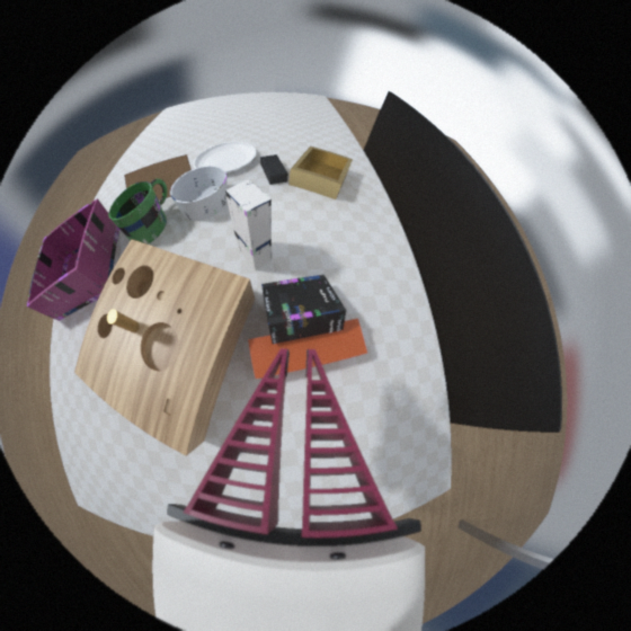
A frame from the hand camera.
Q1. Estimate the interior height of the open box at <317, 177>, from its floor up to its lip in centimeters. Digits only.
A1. 3.2

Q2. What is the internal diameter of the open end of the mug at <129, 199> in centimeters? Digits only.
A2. 8.0

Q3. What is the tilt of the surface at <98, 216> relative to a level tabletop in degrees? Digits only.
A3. 89

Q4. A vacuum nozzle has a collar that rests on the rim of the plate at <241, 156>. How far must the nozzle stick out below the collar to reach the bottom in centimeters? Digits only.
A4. 1.3

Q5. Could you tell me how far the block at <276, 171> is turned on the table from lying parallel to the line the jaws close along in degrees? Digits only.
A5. 67

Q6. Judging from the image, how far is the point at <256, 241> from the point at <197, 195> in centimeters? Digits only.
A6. 21.2

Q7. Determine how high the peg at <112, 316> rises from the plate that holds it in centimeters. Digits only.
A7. 4.3

